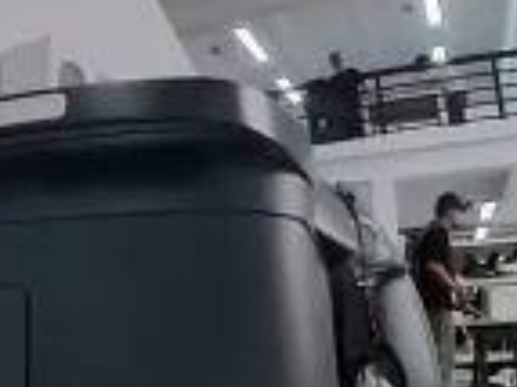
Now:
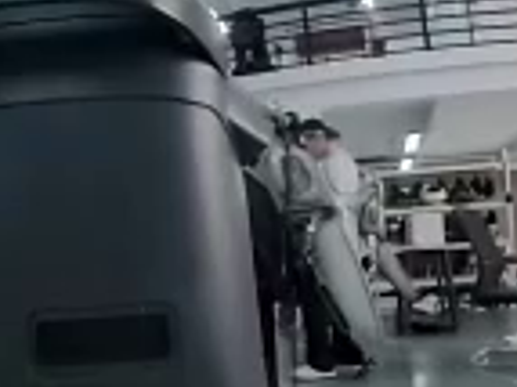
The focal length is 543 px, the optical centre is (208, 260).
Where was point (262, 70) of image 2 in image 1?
[335, 139]
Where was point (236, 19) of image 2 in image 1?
[310, 89]
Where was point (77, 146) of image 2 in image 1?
[168, 258]
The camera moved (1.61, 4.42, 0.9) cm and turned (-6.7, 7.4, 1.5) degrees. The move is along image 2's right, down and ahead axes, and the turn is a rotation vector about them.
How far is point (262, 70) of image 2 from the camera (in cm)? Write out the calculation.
In image 1: (335, 139)
Lens distortion: too large to triangulate
Estimated depth ≈ 573.8 cm
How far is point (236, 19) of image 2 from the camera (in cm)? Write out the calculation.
In image 1: (310, 89)
Lens distortion: too large to triangulate
Estimated depth ≈ 583.4 cm
